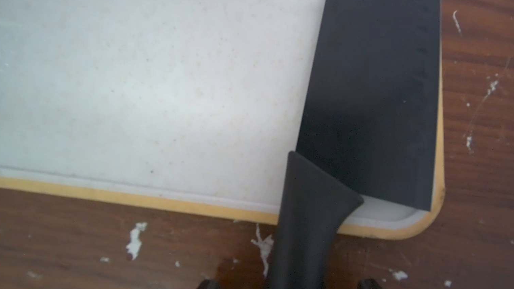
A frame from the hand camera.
<question>How far laterally do the gripper fingers have to travel to be aligned with the cutting board located at <128, 66>? Tell me briefly.</question>
<answer>Probably 0.078 metres to the left.</answer>
<question>Before grasping the blade located at <367, 133>, what lateral and vertical alignment move is needed? Tell me briefly.</question>
<answer>Roughly 0.042 metres to the right and 0.047 metres up.</answer>
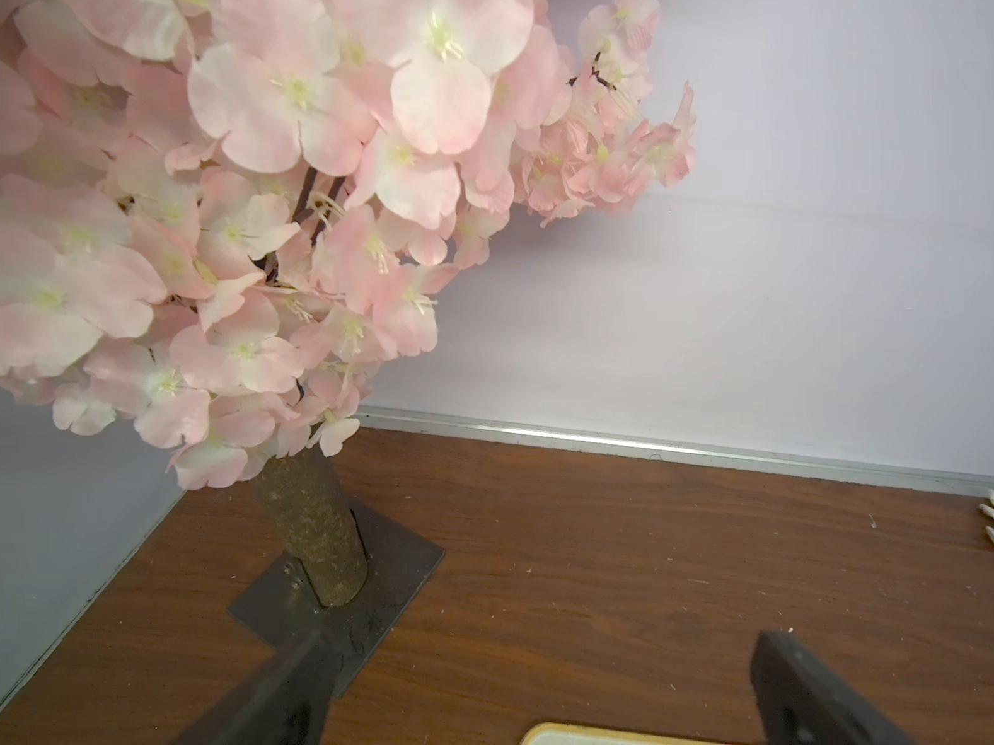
<question>How far laterally do the gripper fingers have to travel to be aligned with the dark square metal base plate located at <278, 607>? Tell me briefly.</question>
<answer>Probably 0.235 metres to the left.</answer>
